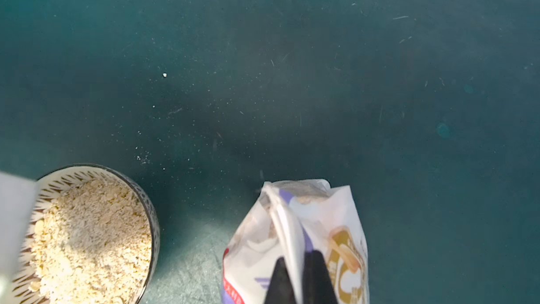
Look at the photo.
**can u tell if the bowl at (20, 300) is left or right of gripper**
Left.

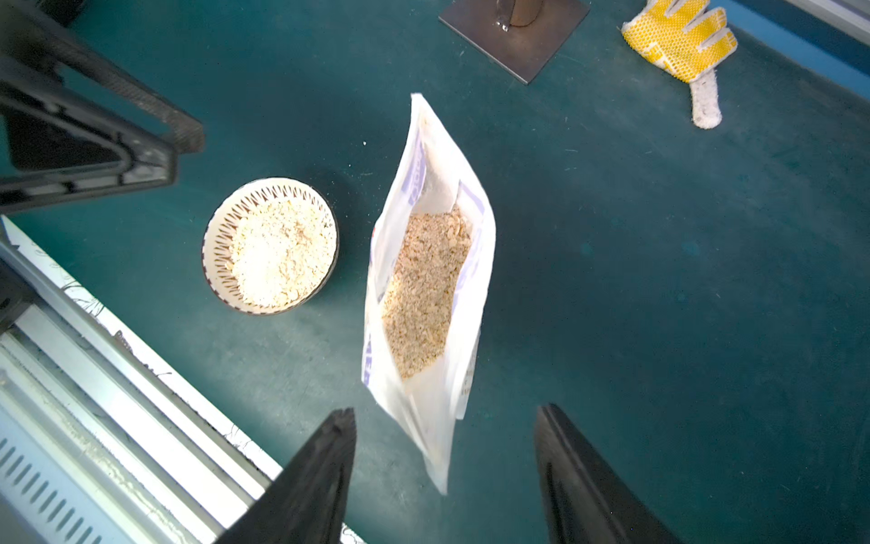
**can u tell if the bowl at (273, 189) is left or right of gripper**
Left.

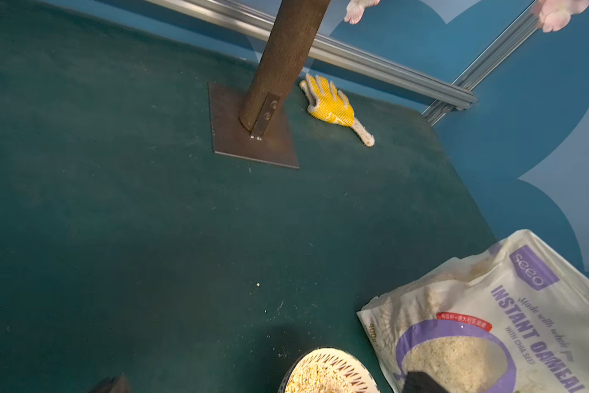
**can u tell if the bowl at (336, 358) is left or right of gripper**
Right.

